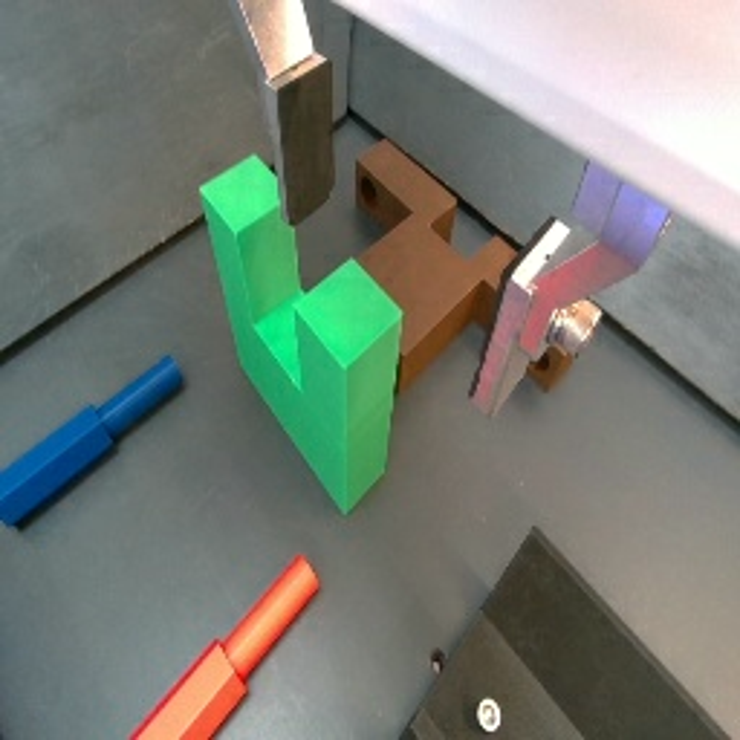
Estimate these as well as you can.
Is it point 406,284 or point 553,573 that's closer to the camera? Point 553,573 is nearer.
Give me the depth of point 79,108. Depth: 11.2 inches.
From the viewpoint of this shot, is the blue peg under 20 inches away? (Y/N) Y
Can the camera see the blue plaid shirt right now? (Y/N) N
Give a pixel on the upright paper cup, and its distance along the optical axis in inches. I can't answer that: there isn't an upright paper cup in the photo.
